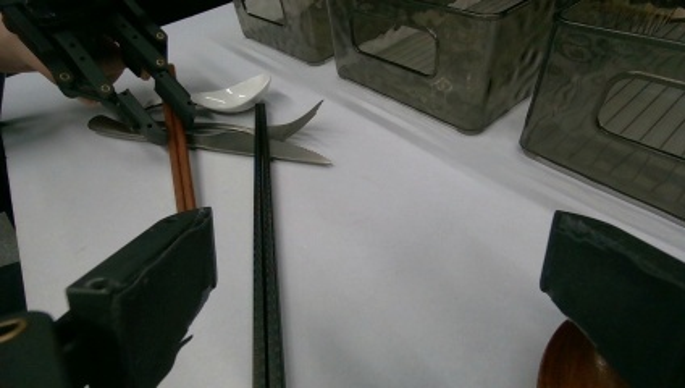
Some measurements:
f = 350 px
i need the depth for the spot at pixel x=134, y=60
It's 0.263 m away.
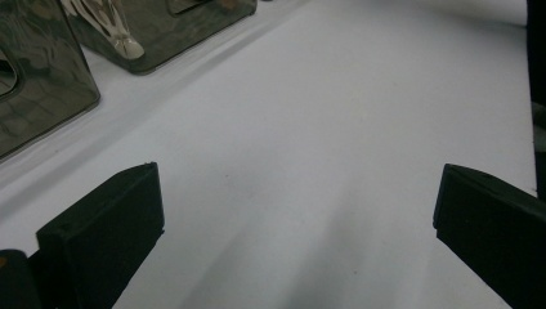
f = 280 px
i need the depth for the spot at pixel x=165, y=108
It's 0.181 m away.
